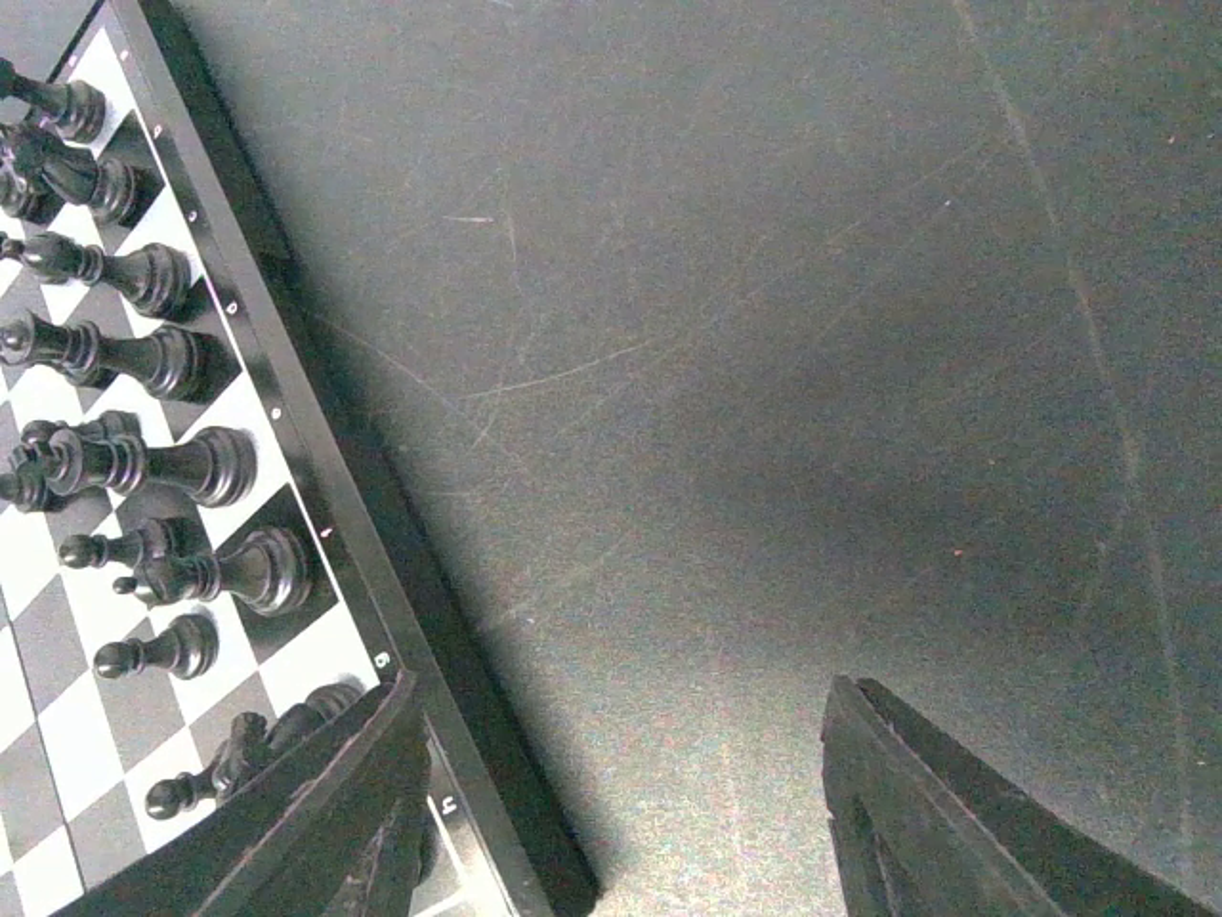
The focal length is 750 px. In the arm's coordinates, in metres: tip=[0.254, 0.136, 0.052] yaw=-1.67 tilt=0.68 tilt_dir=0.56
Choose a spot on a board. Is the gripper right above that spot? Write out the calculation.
Board: pixel (86, 744)
Where the gripper would land: (736, 659)
Offset right in the picture ≈ -0.181 m
Offset up in the picture ≈ -0.036 m
Picture right, in the arm's axes = (cos(yaw), sin(yaw)) = (cos(-1.67), sin(-1.67)) = (-0.099, -0.995)
Picture up, in the arm's axes = (-sin(yaw), cos(yaw)) = (0.995, -0.099)
Move = offset right × picture right + offset up × picture up = -0.181 × (-0.099, -0.995) + (-0.036) × (0.995, -0.099) = (-0.018, 0.184) m
Target = tip + move = (0.254, 0.136) + (-0.018, 0.184) = (0.236, 0.320) m
Distance to move = √((-0.018)² + 0.184²) = 0.185 m
Lined up (within 0.02 m)? 0.185 ≥ 0.02, so no
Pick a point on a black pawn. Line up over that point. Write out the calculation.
Black pawn: pixel (73, 106)
Where the gripper would land: (736, 659)
Offset right in the picture ≈ -0.183 m
Offset up in the picture ≈ 0.143 m
Picture right, in the arm's axes = (cos(yaw), sin(yaw)) = (cos(-1.67), sin(-1.67)) = (-0.099, -0.995)
Picture up, in the arm's axes = (-sin(yaw), cos(yaw)) = (0.995, -0.099)
Move = offset right × picture right + offset up × picture up = -0.183 × (-0.099, -0.995) + 0.143 × (0.995, -0.099) = (0.160, 0.168) m
Target = tip + move = (0.254, 0.136) + (0.160, 0.168) = (0.414, 0.304) m
Distance to move = √(0.160² + 0.168²) = 0.232 m
Already lined up (within 0.02 m)? 0.232 ≥ 0.02, so no
